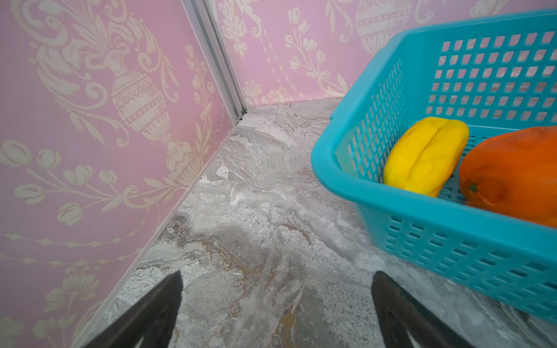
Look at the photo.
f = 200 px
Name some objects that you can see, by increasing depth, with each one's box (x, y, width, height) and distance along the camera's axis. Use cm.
yellow toy fruit: [384, 117, 85, 80]; 17.2 cm
teal plastic basket: [312, 10, 245, 313]; 21.0 cm

